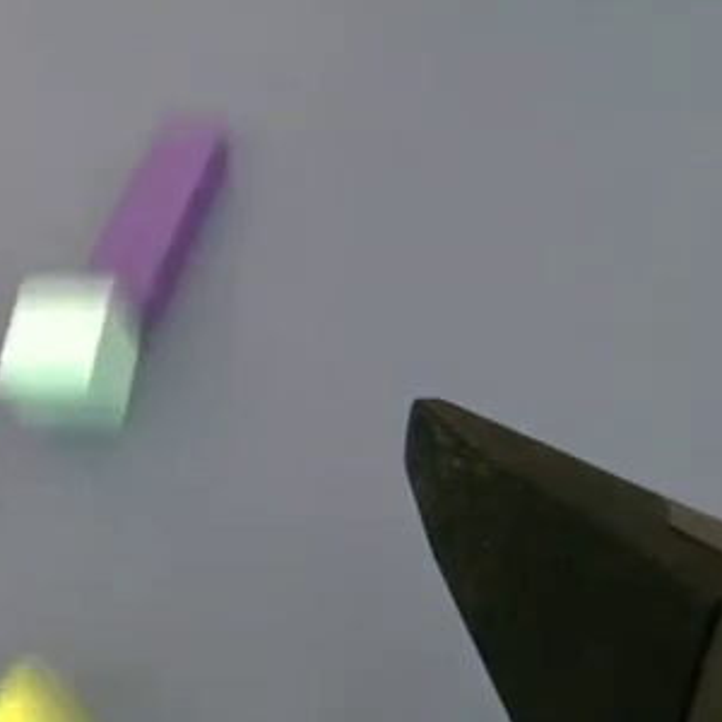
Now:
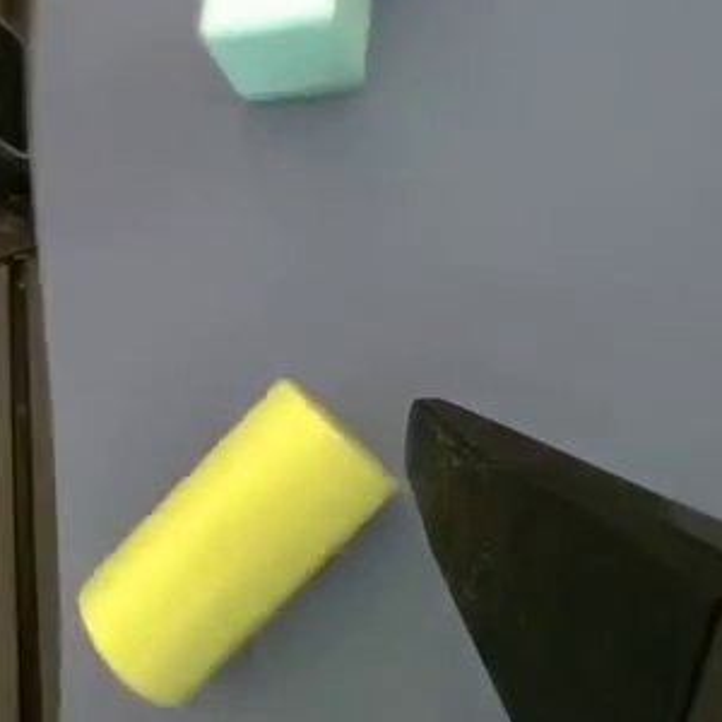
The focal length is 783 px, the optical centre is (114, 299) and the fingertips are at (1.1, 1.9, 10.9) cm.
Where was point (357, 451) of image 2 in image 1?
[73, 716]
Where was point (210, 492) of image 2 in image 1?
out of view
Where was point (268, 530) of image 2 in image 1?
out of view
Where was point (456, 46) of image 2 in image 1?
[192, 406]
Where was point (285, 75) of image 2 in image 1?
[60, 413]
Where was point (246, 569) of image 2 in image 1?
out of view
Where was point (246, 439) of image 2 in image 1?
out of view
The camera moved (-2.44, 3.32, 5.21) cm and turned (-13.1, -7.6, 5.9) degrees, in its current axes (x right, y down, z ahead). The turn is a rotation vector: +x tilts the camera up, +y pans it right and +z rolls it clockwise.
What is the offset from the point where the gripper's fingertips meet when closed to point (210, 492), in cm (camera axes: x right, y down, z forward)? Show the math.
Same point in image 1: out of view, so can't triangulate
Estimated depth ≈ 14.5 cm
Right of the camera = (x − centre x) × depth ÷ focal length = (210 − 114) × 14.5 ÷ 783 = 1.8 cm
Down from the camera = (y − centre y) × depth ÷ focal length = (492 − 299) × 14.5 ÷ 783 = 3.6 cm
Offset = (right, down, depth) − fingertips = (1.8, 3.6, 14.5) − (1.1, 1.9, 10.9) = (0.7, 1.7, 3.6) cm
Between the fingers? no
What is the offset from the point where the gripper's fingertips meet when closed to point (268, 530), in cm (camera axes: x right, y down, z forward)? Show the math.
Same point in image 1: out of view, so can't triangulate
Estimated depth ≈ 13.9 cm
Right of the camera = (x − centre x) × depth ÷ focal length = (268 − 114) × 13.9 ÷ 783 = 2.7 cm
Down from the camera = (y − centre y) × depth ÷ focal length = (530 − 299) × 13.9 ÷ 783 = 4.1 cm
Offset = (right, down, depth) − fingertips = (2.7, 4.1, 13.9) − (1.1, 1.9, 10.9) = (1.6, 2.2, 3.0) cm
Between the fingers? no
